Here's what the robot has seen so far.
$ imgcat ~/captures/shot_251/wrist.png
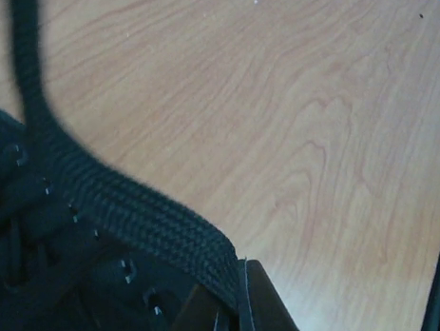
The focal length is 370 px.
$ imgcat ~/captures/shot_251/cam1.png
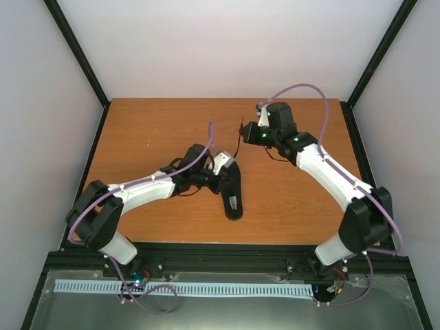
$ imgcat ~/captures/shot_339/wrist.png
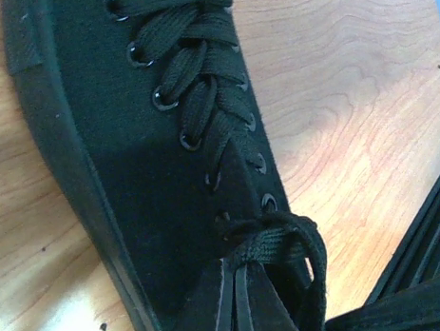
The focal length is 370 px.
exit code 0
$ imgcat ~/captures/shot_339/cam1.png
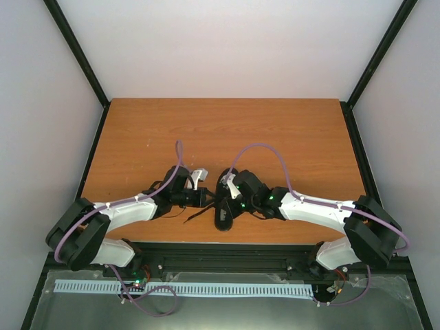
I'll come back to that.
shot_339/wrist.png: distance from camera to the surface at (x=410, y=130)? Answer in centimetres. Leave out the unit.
38.4
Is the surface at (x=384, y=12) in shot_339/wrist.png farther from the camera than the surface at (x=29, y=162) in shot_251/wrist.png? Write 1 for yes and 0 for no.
1
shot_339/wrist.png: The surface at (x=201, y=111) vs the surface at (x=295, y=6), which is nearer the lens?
surface at (x=201, y=111)
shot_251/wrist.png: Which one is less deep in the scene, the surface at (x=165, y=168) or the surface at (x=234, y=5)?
surface at (x=165, y=168)
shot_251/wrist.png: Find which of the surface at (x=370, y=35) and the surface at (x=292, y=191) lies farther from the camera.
surface at (x=370, y=35)
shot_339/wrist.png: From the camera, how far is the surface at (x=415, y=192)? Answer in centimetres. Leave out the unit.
37.1
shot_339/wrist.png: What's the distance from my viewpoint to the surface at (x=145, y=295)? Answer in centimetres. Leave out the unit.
12.7
